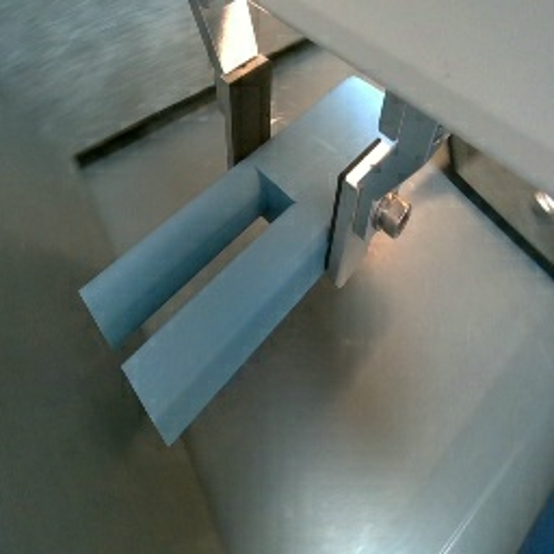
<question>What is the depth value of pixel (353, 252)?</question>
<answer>12.1 centimetres</answer>
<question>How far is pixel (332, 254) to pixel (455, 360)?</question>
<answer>9.6 centimetres</answer>
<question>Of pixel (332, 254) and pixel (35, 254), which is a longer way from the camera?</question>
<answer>pixel (35, 254)</answer>
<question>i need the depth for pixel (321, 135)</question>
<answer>15.0 centimetres</answer>
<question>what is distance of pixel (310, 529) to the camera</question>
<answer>14.0 centimetres</answer>
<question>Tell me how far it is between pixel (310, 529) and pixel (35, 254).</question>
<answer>15.0 centimetres</answer>
